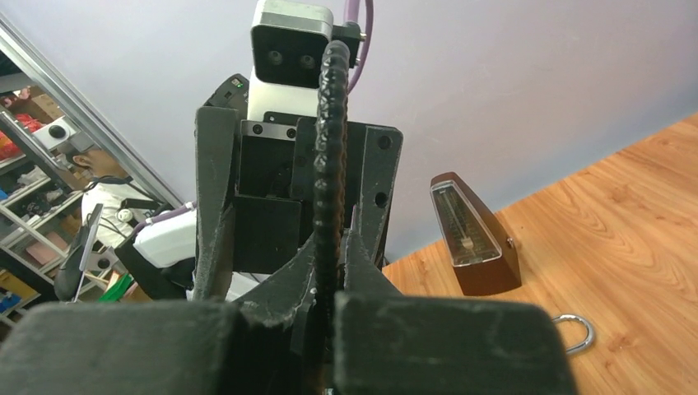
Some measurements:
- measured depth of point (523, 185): 734 mm
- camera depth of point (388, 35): 600 mm
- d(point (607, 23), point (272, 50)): 664 mm
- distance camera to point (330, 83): 88 mm
